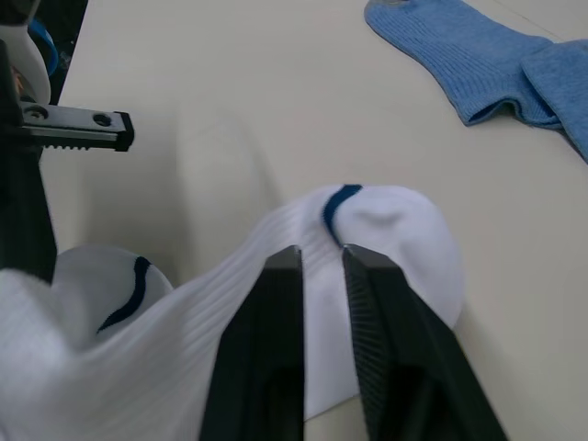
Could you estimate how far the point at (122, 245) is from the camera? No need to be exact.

19 centimeters.

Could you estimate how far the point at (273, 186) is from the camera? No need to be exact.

21 centimeters.

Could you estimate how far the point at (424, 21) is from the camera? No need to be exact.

30 centimeters.

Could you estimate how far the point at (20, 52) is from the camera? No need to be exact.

14 centimeters.

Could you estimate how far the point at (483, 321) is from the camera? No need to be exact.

14 centimeters.

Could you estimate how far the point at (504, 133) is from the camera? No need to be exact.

21 centimeters.

